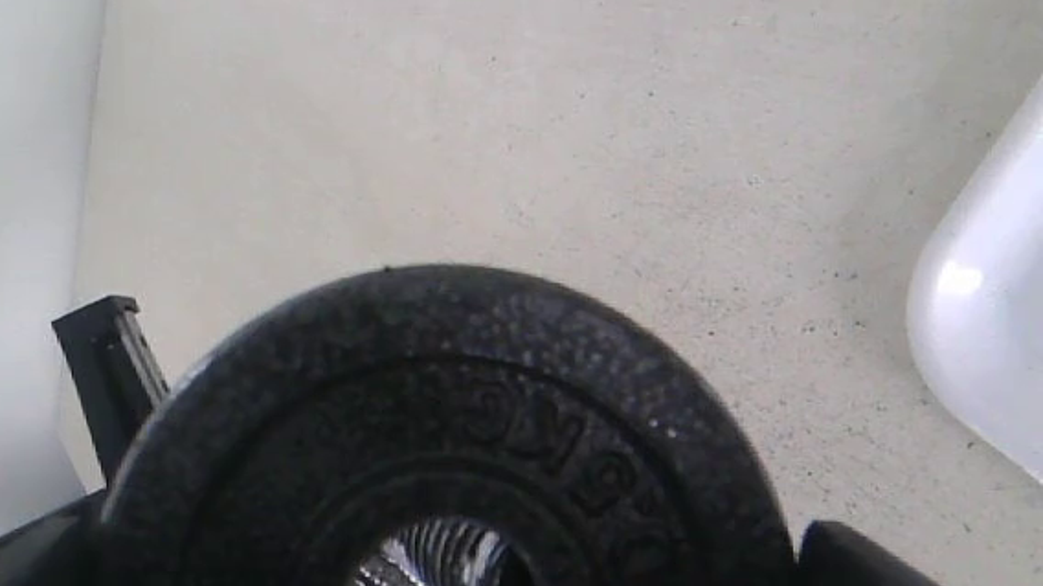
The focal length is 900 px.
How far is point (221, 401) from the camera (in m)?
0.09
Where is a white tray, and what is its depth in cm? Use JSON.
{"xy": [975, 298], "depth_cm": 21.8}
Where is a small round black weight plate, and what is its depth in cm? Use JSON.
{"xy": [395, 399], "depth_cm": 9.3}
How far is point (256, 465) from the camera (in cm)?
9.3
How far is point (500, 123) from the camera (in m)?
0.36
